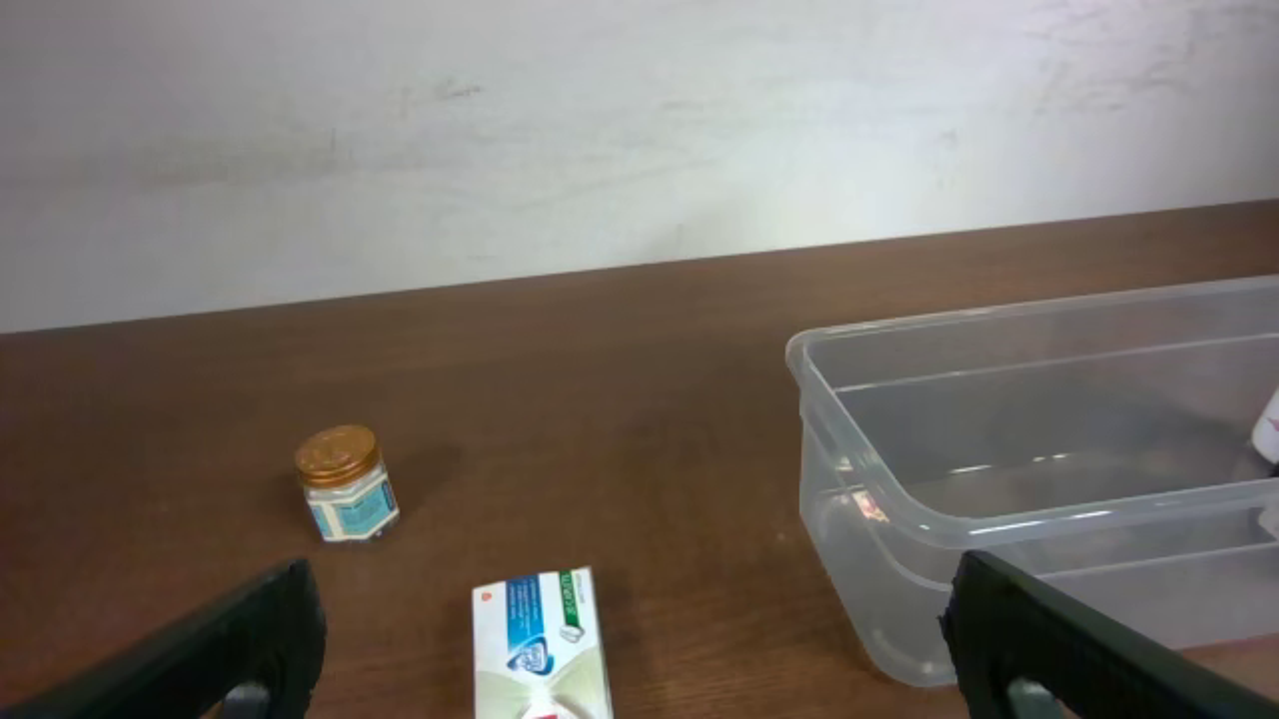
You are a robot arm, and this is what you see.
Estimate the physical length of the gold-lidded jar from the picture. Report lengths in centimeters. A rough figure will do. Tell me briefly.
6 cm end to end.
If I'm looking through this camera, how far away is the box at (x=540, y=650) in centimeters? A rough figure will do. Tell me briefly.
Maybe 24 cm.
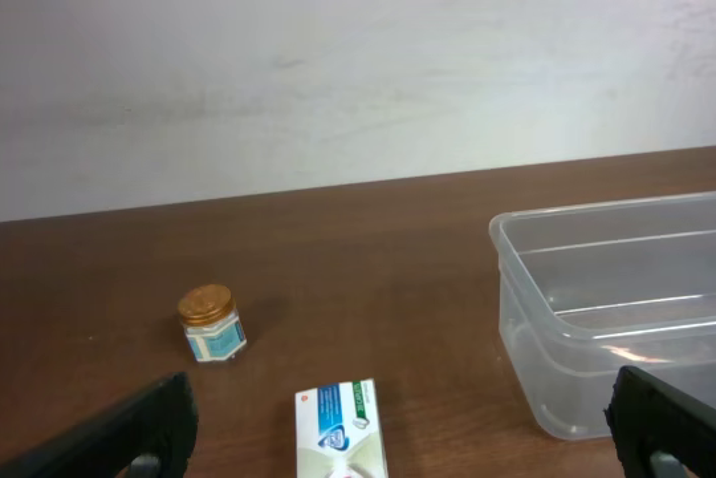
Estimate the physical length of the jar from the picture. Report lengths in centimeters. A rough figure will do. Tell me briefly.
6 cm end to end.
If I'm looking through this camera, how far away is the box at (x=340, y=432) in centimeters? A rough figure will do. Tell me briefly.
Maybe 25 cm.
